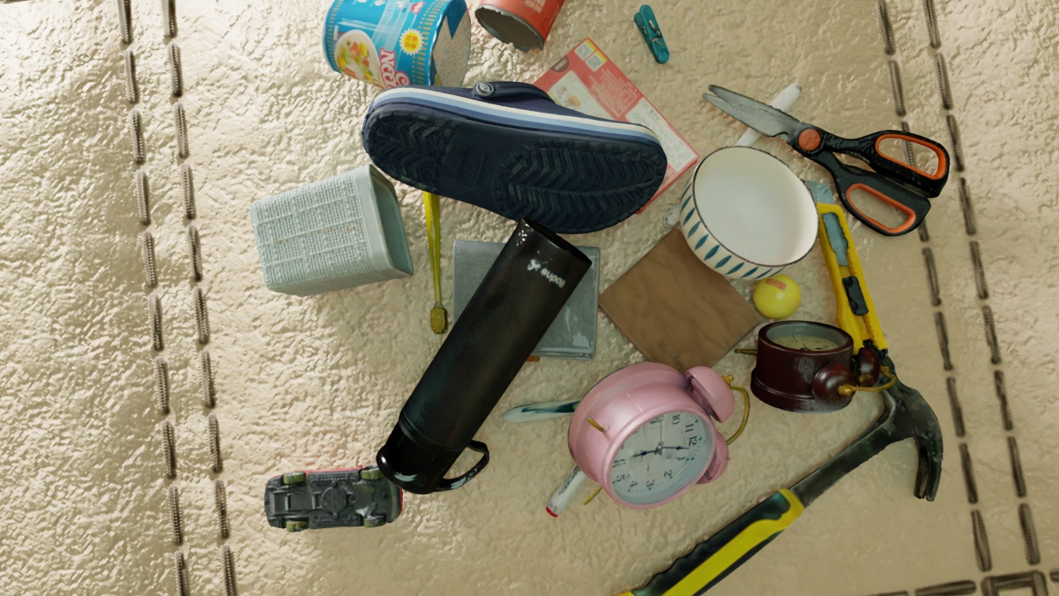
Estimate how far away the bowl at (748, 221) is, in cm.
65.2
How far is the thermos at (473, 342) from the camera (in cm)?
63.8
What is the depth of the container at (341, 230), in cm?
66.0
